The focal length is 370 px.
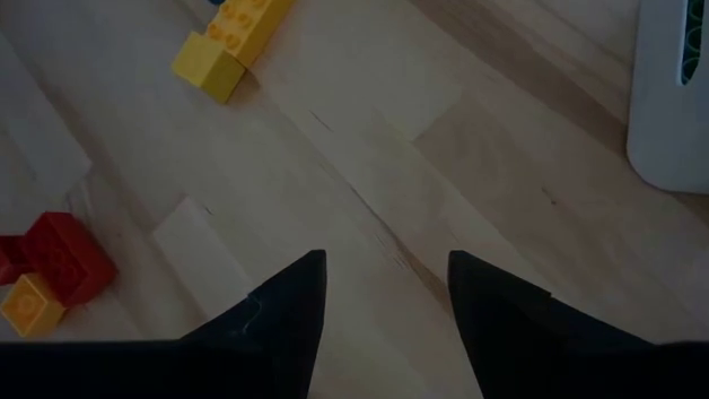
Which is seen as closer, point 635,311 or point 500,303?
point 500,303

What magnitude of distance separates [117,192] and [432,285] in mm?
241

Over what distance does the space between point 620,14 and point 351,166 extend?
0.181 meters

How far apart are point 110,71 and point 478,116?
0.284 m

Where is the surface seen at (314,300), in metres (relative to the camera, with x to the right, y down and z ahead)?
(-0.009, 0.024, 0.087)

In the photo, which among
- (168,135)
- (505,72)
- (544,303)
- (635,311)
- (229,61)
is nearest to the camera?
(544,303)

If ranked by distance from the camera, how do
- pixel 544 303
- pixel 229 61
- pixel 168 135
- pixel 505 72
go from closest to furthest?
pixel 544 303, pixel 505 72, pixel 229 61, pixel 168 135

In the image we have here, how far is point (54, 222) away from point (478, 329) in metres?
0.298

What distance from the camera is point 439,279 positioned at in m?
0.218

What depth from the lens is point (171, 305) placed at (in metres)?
0.256

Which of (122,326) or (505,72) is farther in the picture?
(122,326)

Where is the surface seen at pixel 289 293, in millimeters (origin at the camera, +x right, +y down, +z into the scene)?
(-13, 19, 76)

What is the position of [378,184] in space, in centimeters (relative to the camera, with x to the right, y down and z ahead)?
(1.5, -0.9, 23.2)

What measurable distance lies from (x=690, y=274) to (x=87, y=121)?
1.363 feet

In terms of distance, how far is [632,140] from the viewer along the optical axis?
7.69 inches

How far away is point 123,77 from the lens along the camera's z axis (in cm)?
28.7

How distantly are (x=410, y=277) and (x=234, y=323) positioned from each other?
170mm

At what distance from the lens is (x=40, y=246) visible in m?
0.258

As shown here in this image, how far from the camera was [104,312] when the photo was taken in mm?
268

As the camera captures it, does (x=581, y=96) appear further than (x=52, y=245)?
No

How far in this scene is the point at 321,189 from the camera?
24.1 cm

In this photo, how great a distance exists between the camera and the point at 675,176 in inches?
6.98

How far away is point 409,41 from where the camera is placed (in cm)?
23.8
